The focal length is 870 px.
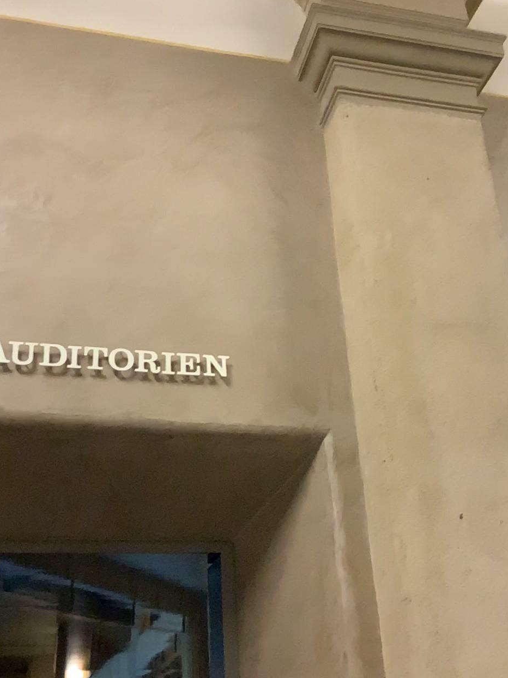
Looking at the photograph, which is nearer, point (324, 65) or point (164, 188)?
point (164, 188)

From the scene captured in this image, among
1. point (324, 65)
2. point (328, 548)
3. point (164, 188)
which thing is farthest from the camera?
point (324, 65)

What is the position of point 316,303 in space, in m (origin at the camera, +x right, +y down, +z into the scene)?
(0.20, -0.12, 2.82)

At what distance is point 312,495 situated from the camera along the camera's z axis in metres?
2.61

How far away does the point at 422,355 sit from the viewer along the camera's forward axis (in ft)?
8.52

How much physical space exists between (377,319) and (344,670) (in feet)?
3.31

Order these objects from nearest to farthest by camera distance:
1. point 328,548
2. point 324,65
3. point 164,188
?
1. point 328,548
2. point 164,188
3. point 324,65

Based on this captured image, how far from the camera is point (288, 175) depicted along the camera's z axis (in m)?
3.04

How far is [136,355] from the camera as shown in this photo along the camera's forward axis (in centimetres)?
257

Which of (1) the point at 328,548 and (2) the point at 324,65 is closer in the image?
(1) the point at 328,548

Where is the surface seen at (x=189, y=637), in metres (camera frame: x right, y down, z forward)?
(-0.22, 1.01, 2.92)

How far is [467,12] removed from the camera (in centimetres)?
340

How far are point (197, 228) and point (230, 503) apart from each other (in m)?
0.89

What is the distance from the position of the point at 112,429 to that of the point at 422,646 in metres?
1.02

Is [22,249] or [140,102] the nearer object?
[22,249]

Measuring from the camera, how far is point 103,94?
3.01 meters

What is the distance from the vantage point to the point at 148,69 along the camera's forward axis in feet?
10.2

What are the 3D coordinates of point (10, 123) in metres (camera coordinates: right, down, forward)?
(-0.79, -0.70, 2.84)

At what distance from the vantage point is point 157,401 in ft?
8.28

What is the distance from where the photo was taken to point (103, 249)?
271 centimetres

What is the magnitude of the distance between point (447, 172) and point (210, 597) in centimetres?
166

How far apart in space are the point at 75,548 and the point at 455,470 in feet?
4.24

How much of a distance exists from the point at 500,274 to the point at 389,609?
1.21 metres
